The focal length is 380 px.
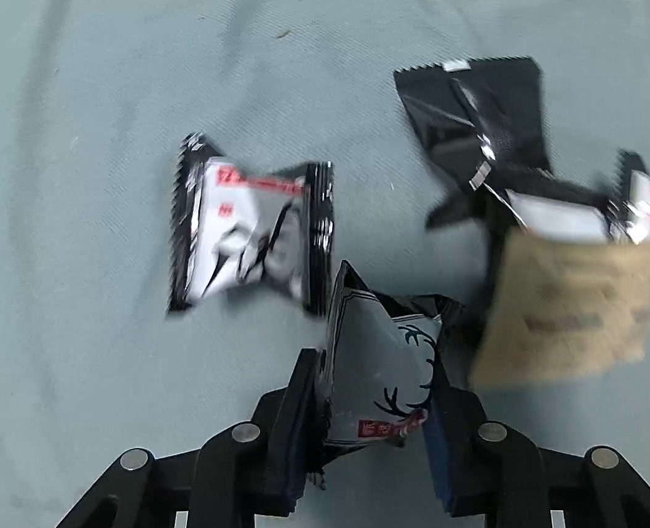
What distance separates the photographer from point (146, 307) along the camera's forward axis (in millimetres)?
136

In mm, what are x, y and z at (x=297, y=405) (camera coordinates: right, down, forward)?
(-7, 34, 88)

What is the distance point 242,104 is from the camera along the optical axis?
0.135 metres

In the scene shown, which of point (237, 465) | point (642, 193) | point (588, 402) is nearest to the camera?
point (237, 465)

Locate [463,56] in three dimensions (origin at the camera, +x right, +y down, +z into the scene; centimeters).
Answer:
(5.4, -8.5, 13.0)

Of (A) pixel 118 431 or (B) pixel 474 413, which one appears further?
(A) pixel 118 431

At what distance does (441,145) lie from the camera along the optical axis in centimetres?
11.3

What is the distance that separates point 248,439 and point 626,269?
0.363ft

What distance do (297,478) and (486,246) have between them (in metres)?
0.100

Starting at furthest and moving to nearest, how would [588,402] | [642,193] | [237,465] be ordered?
[588,402], [642,193], [237,465]

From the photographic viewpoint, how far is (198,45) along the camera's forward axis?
138 millimetres

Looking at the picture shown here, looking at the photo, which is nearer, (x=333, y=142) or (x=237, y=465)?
(x=237, y=465)

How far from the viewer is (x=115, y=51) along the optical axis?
5.54 inches

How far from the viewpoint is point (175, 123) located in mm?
137

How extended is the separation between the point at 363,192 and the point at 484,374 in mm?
79

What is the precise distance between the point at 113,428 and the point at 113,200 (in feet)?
0.319

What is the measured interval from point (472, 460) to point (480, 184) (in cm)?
8.0

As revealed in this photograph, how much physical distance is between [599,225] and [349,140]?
93 mm

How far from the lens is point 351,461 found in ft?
0.428

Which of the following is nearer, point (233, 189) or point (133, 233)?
point (233, 189)

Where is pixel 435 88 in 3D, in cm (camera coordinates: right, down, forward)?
(3.5, -5.7, 11.0)

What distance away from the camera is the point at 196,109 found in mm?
137

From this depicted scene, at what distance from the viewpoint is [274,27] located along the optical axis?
0.136 meters
